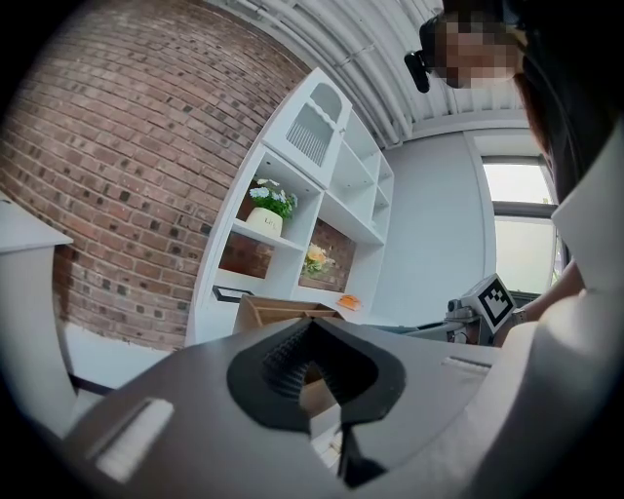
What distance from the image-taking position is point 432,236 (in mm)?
1042

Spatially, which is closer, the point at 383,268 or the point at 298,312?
the point at 298,312

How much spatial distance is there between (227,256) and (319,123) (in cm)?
72.7

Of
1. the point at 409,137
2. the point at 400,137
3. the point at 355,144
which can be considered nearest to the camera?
the point at 355,144

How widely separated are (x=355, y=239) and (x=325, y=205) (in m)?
0.540

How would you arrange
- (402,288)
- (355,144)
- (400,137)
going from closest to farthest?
(355,144) < (402,288) < (400,137)

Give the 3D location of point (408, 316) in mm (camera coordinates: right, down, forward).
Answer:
(761, 555, 982)

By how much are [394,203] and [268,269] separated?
137.6 centimetres

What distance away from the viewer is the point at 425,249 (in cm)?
105.4

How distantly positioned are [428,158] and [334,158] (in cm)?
144.6

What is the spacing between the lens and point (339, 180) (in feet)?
3.200

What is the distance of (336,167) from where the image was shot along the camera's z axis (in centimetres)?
84.2

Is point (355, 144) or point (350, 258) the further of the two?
point (350, 258)

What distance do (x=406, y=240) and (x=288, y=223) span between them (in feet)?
3.614

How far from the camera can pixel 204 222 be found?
55.1 centimetres

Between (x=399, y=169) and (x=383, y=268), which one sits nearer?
(x=383, y=268)

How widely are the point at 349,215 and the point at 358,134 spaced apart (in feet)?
2.067

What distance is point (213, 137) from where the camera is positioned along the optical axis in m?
0.518

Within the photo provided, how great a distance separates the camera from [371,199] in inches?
34.59

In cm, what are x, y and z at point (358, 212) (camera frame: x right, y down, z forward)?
(29.9, -21.8, 91.5)

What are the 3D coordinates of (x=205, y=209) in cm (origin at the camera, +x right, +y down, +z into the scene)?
(-46.5, -16.4, 54.8)

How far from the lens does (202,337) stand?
218 mm

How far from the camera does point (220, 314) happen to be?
0.334 meters
